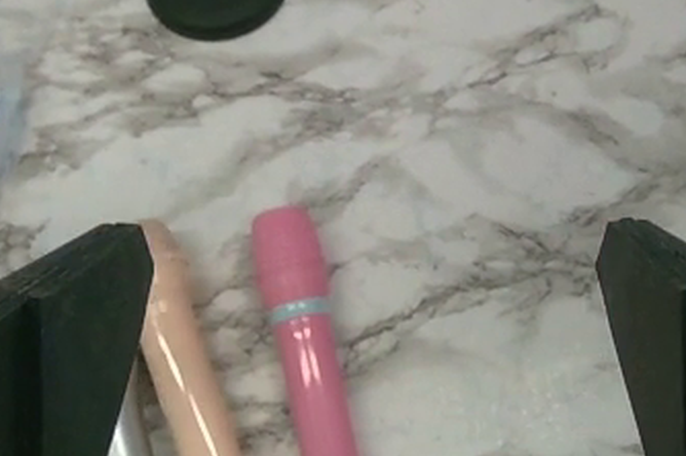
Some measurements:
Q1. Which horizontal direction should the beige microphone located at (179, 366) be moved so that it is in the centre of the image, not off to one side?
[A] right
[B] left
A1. A

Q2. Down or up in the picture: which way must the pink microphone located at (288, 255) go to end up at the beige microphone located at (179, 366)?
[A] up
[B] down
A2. B

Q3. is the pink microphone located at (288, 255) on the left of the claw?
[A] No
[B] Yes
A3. B

